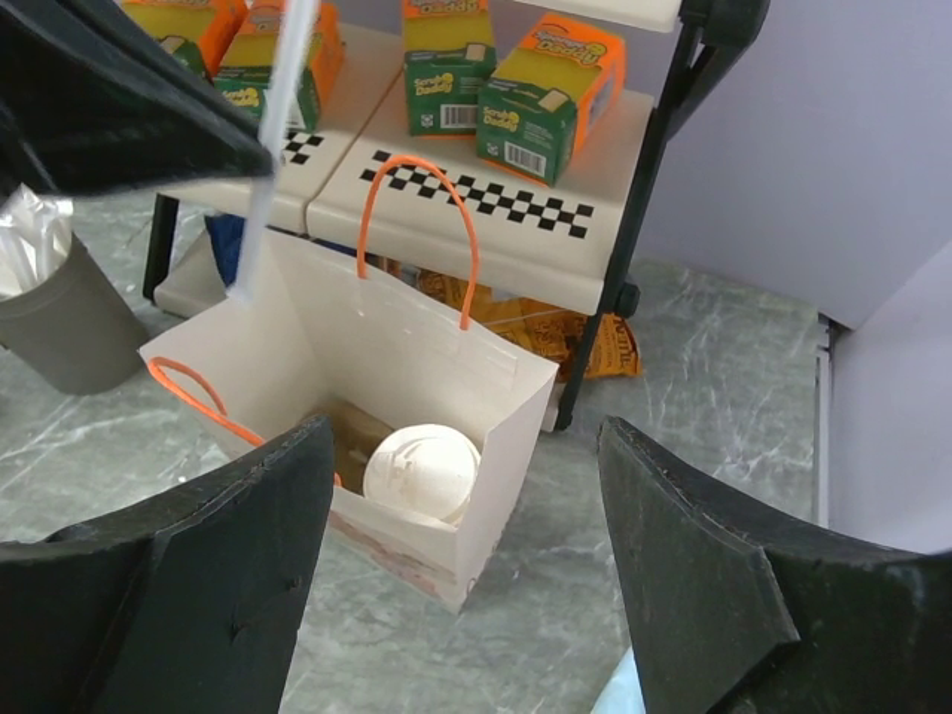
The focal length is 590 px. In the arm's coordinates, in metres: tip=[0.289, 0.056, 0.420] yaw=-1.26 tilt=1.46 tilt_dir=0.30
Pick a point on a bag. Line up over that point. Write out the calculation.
Bag: pixel (325, 330)
Going straight down, the gripper lands at: (463, 642)
Error right in the picture ≈ -0.110 m
Error up in the picture ≈ 0.189 m
Picture right, in the arm's axes = (cos(yaw), sin(yaw)) = (cos(-1.26), sin(-1.26)) = (0.306, -0.952)
Picture up, in the arm's axes = (-sin(yaw), cos(yaw)) = (0.952, 0.306)
Move = error right * picture right + error up * picture up = -0.110 * (0.306, -0.952) + 0.189 * (0.952, 0.306) = (0.146, 0.163) m
New position = tip + move = (0.289, 0.056) + (0.146, 0.163) = (0.435, 0.219) m
Length of the move = sqrt(0.146^2 + 0.163^2) = 0.219 m
Already lined up (within 0.02 m)? 0.219 >= 0.02, so no
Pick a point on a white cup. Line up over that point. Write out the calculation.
White cup: pixel (421, 472)
Going straight down, the gripper lands at: (463, 642)
Error right in the picture ≈ -0.033 m
Error up in the picture ≈ 0.096 m
Picture right, in the arm's axes = (cos(yaw), sin(yaw)) = (cos(-1.26), sin(-1.26)) = (0.306, -0.952)
Picture up, in the arm's axes = (-sin(yaw), cos(yaw)) = (0.952, 0.306)
Move = error right * picture right + error up * picture up = -0.033 * (0.306, -0.952) + 0.096 * (0.952, 0.306) = (0.081, 0.061) m
New position = tip + move = (0.289, 0.056) + (0.081, 0.061) = (0.370, 0.117) m
Length of the move = sqrt(0.081^2 + 0.061^2) = 0.101 m
Already lined up (within 0.02 m)? 0.101 >= 0.02, so no
